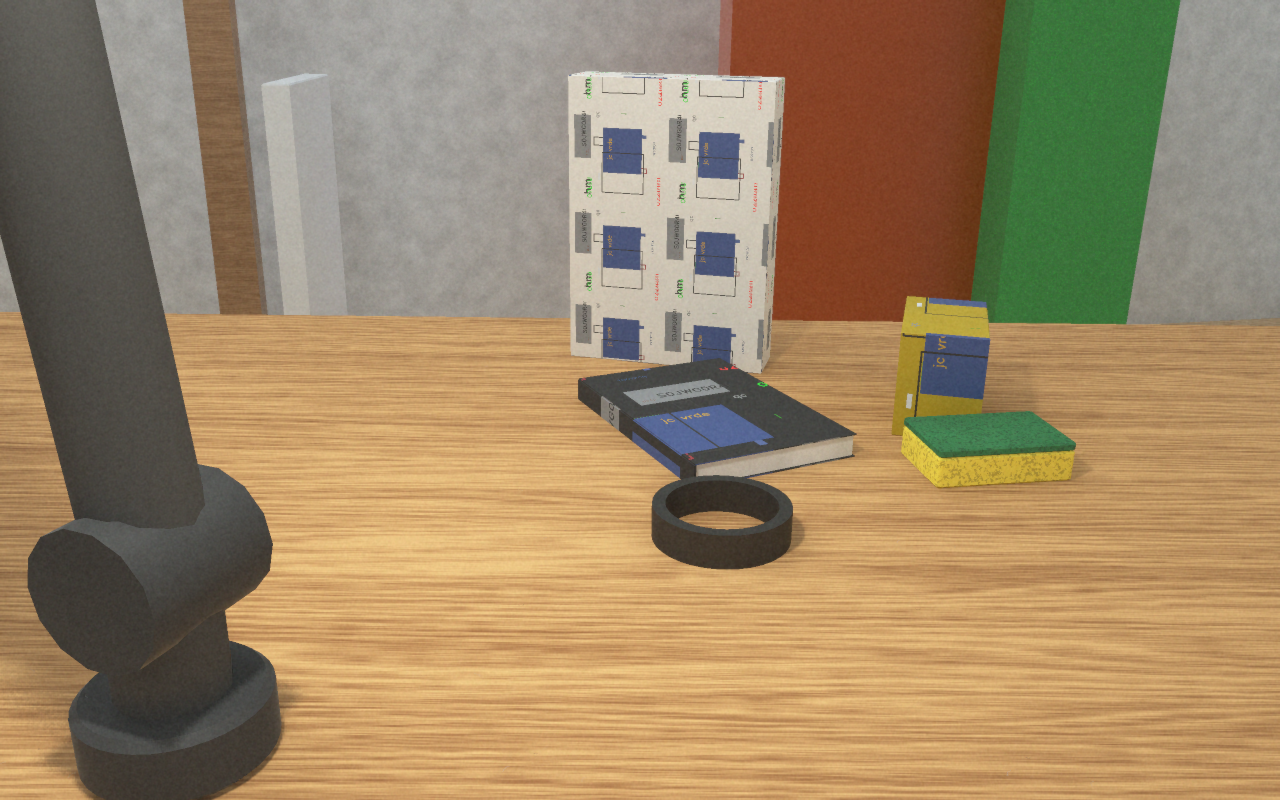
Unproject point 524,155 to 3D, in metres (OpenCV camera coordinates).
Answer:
(-0.356, -0.754, 3.446)

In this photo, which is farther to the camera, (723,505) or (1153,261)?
(1153,261)

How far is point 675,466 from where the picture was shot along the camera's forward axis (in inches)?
33.28

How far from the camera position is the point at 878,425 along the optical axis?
0.95m

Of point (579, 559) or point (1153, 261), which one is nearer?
point (579, 559)

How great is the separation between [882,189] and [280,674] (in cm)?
258.3

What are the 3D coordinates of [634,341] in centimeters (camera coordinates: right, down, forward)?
(-0.5, -5.8, 109.9)

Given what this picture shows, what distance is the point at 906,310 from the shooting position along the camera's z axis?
0.96 metres

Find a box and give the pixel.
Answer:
[673, 216]

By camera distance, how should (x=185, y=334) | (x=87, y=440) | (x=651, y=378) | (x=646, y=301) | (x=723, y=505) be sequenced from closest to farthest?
1. (x=87, y=440)
2. (x=723, y=505)
3. (x=651, y=378)
4. (x=646, y=301)
5. (x=185, y=334)

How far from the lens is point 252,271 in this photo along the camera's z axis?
3008 mm

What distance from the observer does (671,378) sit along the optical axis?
39.36 inches

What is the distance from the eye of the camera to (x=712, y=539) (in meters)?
0.70

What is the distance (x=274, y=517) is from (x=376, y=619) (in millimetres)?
165

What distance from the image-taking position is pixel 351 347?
114.0cm

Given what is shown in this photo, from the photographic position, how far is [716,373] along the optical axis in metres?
1.01

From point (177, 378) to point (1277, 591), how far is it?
25.31 inches

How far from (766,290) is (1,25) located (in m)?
0.74
